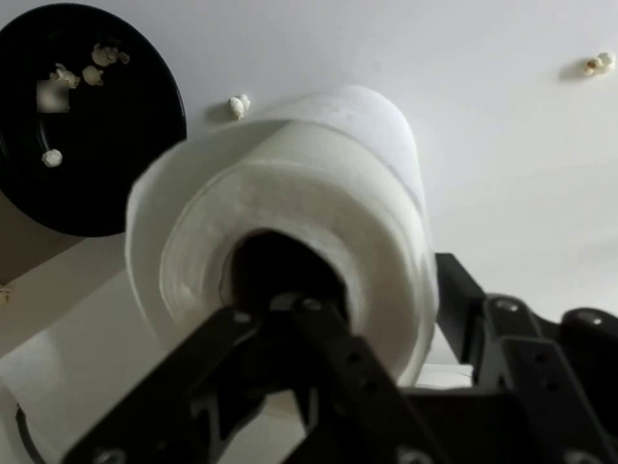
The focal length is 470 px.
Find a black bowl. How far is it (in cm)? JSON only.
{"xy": [122, 126], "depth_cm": 42.2}
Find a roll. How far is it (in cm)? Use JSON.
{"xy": [305, 173], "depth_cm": 14.2}
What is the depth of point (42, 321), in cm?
48.7
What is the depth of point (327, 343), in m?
0.103
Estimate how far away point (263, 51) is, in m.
0.394
